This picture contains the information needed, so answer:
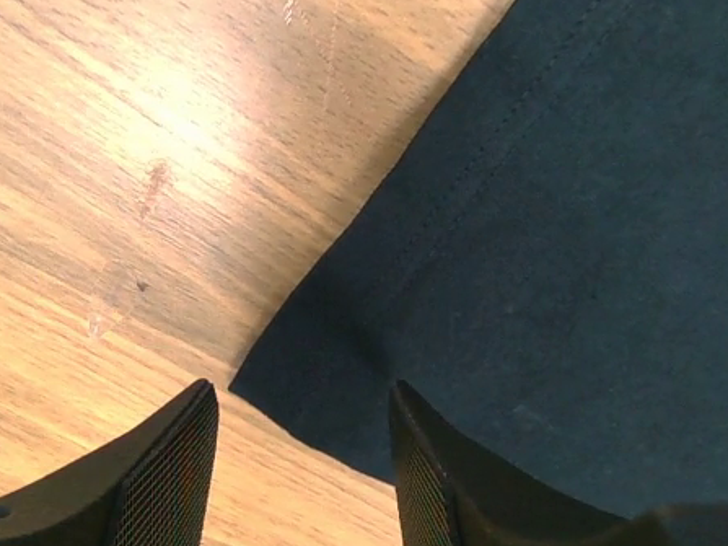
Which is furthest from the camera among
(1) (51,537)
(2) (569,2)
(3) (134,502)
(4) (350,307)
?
(4) (350,307)

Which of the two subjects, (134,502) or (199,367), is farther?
(199,367)

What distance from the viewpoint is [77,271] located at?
156mm

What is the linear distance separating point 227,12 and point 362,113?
0.034m

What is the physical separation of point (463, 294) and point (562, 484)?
0.217 ft

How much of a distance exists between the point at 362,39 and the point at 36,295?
0.103 metres

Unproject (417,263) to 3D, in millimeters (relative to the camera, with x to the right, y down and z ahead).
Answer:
(12, -2, 151)

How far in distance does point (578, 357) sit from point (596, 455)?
3.2 cm

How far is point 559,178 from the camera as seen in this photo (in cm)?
14.2

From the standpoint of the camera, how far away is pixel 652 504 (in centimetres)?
17.8

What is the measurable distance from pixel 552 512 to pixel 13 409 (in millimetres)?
159

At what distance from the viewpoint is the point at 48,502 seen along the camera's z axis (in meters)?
0.076

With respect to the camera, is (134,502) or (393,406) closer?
(134,502)

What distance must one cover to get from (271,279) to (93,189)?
47 millimetres

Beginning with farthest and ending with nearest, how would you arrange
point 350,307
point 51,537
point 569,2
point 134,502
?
point 350,307, point 569,2, point 134,502, point 51,537

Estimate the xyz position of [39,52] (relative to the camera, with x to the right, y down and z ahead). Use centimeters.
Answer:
(-7.0, -4.7, 13.5)

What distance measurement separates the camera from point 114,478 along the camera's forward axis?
0.280 feet

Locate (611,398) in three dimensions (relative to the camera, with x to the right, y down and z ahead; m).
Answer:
(0.063, 0.032, 0.164)

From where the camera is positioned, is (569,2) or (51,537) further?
(569,2)

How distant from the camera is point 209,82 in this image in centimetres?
13.7

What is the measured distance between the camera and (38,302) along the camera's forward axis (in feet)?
0.525

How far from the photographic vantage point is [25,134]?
0.143m

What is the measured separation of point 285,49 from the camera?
5.28 inches
